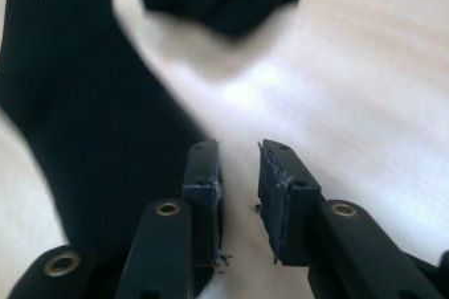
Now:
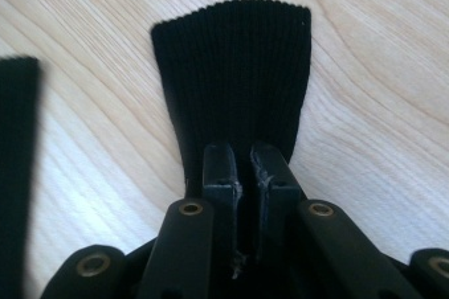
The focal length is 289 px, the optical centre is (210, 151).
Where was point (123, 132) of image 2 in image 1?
out of view
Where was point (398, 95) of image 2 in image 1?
out of view
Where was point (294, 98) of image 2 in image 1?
out of view
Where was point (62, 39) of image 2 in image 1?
out of view
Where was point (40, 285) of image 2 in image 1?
[125, 18]
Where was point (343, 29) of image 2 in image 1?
out of view
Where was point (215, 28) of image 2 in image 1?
out of view
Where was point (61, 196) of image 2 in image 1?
out of view
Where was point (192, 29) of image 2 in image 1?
out of view
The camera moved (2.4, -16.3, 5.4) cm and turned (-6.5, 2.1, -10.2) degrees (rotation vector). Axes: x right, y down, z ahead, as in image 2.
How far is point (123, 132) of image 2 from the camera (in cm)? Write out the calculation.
In image 1: out of view, so can't triangulate
Estimated depth ≈ 12.3 cm
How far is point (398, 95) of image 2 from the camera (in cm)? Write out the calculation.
In image 1: out of view, so can't triangulate
Estimated depth ≈ 11.9 cm
